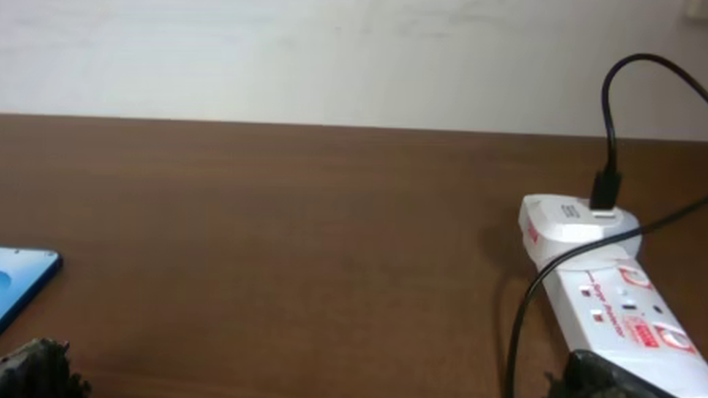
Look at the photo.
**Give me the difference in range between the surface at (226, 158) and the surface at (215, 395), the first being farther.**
255 mm

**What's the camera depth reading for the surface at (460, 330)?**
344 mm

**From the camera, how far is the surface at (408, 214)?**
464 mm

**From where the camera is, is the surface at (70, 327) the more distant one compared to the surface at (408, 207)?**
no

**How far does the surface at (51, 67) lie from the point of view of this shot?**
596 mm

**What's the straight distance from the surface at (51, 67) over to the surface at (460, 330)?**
564 mm

